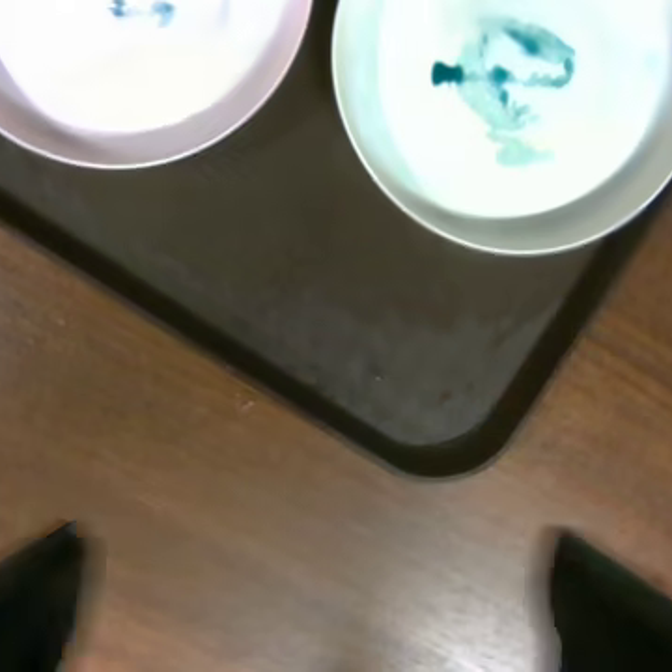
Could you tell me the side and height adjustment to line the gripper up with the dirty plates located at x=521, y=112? Go 10.8 cm to the right and 4.6 cm up.
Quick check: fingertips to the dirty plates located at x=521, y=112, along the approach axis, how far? About 26.1 cm along the axis.
